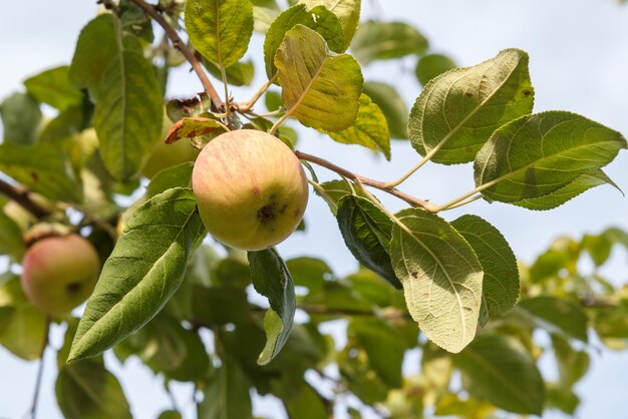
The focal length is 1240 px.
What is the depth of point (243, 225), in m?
0.58
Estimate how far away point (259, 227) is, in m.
0.58
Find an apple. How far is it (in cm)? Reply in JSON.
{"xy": [249, 189], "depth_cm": 57.3}
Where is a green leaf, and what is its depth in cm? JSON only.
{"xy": [139, 272], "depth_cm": 58.6}
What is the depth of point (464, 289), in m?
0.59
